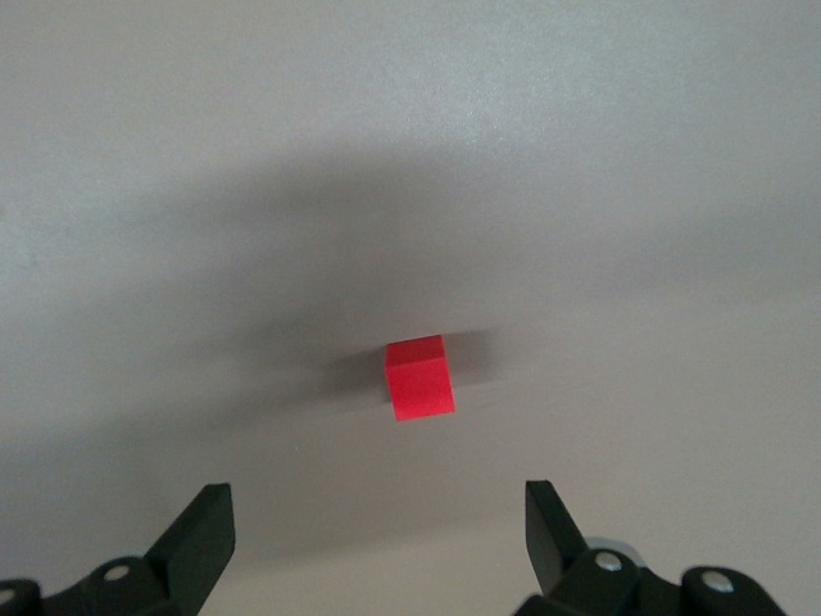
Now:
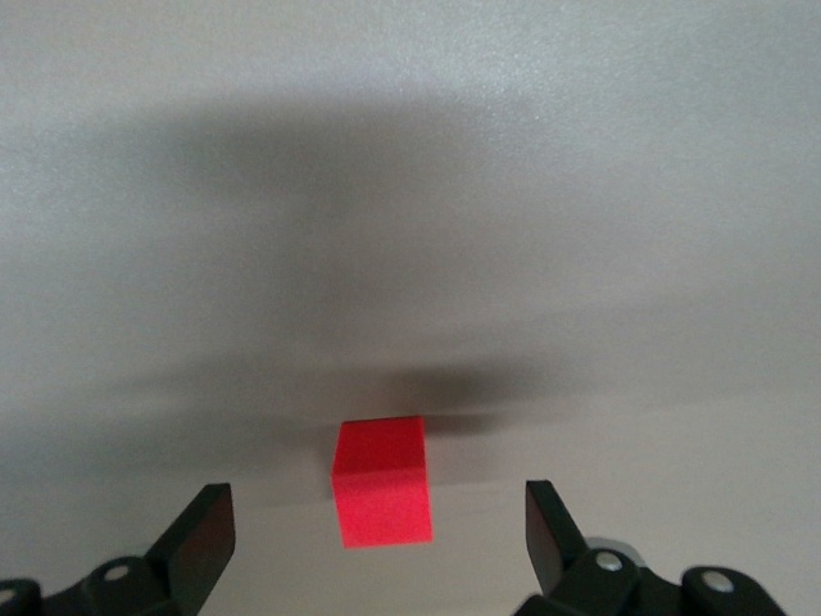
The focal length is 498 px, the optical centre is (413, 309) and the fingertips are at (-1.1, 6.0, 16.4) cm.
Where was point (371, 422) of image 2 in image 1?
[406, 343]
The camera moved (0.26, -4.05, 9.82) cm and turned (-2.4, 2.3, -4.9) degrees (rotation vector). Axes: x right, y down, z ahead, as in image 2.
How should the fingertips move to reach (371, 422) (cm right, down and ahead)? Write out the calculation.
Match in image 1: (406, 343)
Lens distortion: small
With the camera's turn undone = (406, 343) rotated by (2.4, -2.3, 4.9) degrees = (384, 321)
Shift in y = 321 - 422 = -101 px
Pixels from centre = 321 - 309 = 12 px
Depth = (focal length * move down - pixels from centre * move ahead) / shift = (498 * (-4.05) - 12 * 9.82) / (-101) = (-2016.9 - 117.84) / (-101) = -2134.74 / (-101) = 21.1 cm
Right of the camera = (x - centre x) * depth / focal length = (371 - 413) * 21.1 / 498 = -1.8 cm
Down from the camera = (y - centre y) * depth / focal length = (422 - 309) * 21.1 / 498 = 4.8 cm
From the fingertips = (right, down, depth) - fingertips = (-1.8, 4.8, 21.1) - (-1.1, 6.0, 16.4) = (-0.7, -1.2, 4.7) cm
Is that point where the fingertips would close? no
